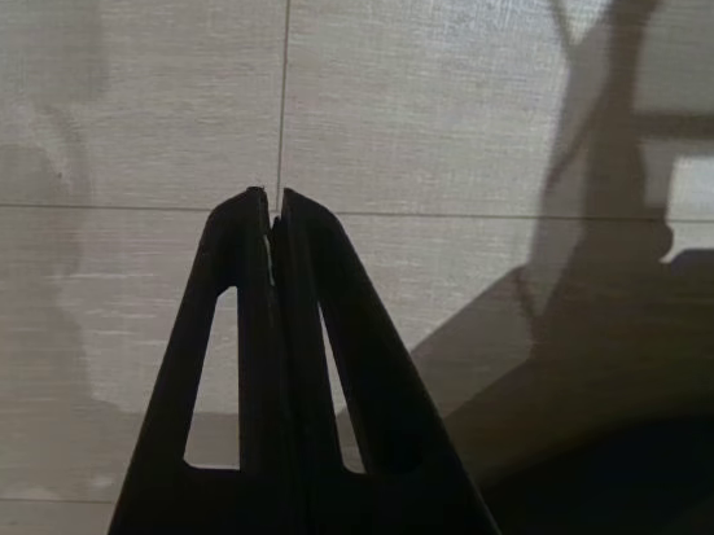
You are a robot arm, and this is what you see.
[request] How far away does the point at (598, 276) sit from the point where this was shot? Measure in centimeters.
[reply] 49.7 cm
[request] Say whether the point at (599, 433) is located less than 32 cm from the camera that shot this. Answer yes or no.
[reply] no
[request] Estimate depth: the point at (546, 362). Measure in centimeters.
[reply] 51.5 cm
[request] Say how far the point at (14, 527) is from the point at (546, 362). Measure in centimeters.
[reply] 34.2 cm
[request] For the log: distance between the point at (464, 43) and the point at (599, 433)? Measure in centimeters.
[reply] 25.4 cm
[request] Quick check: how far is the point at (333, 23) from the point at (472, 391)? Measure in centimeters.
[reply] 23.0 cm
